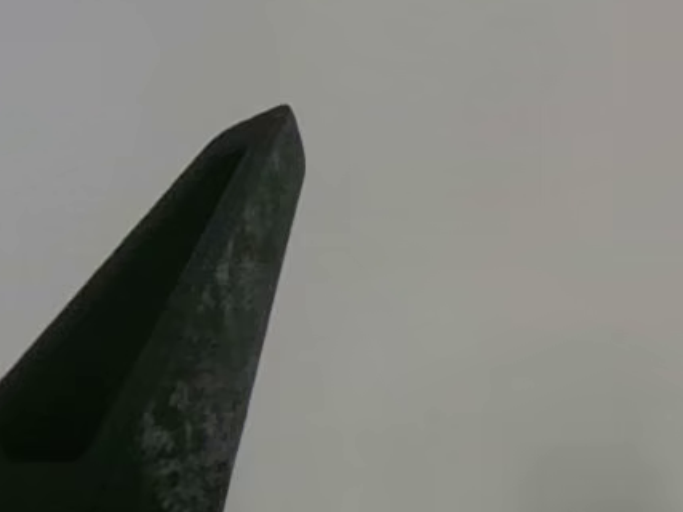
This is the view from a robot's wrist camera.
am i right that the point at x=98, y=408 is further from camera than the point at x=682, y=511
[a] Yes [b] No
[b]
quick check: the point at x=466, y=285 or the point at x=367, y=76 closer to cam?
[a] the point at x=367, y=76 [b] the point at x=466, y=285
[b]
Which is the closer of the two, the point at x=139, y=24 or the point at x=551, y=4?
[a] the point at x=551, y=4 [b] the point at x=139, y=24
[a]
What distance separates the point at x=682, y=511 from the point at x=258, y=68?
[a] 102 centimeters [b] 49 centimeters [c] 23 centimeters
[c]
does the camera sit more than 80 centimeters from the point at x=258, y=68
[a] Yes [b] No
[b]
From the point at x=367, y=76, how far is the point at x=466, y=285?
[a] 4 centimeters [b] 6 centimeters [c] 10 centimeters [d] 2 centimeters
[c]
